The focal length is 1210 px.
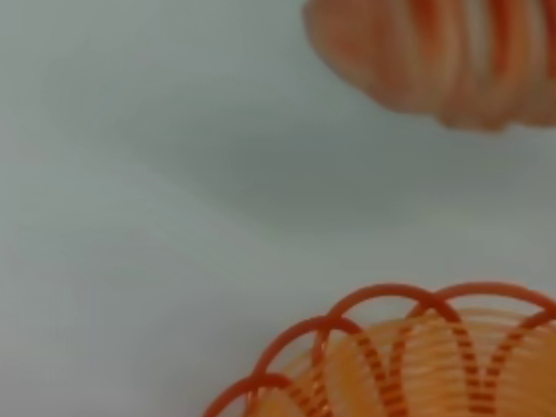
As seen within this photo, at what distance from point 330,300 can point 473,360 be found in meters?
0.066

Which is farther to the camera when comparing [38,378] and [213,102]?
[213,102]

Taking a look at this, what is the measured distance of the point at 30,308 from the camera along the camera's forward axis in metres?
0.386

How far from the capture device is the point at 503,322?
365 millimetres

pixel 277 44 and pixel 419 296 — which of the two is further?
pixel 277 44

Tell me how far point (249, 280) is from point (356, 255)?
0.136 feet

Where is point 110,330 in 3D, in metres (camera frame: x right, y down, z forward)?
(-0.053, 0.039, 0.385)

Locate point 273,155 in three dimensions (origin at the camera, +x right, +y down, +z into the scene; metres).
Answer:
(-0.002, -0.020, 0.462)

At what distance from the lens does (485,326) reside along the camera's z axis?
0.353 m

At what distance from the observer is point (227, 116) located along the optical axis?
18.81 inches

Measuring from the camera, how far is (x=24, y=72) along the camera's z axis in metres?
0.481

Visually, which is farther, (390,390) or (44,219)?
(44,219)

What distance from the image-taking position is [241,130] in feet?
1.550

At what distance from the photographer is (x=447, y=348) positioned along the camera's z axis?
1.162 ft

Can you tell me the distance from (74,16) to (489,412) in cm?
25.8

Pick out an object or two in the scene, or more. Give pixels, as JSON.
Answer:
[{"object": "bread", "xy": [485, 24]}]

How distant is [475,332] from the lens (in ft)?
1.160

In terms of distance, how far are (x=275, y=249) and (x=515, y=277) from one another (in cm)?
8.2
